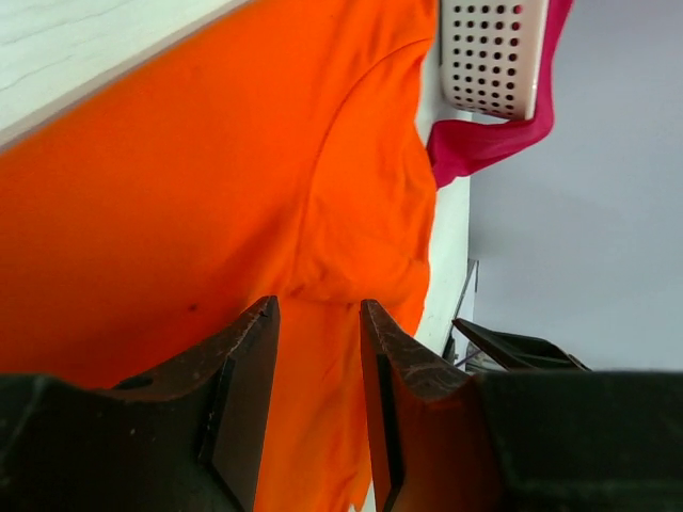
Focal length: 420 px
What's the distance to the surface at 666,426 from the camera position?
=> About 31 mm.
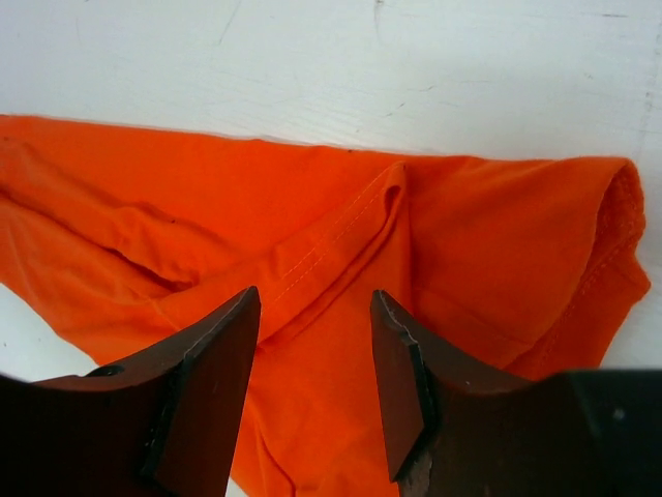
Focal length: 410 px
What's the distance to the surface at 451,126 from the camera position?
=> About 183 mm.
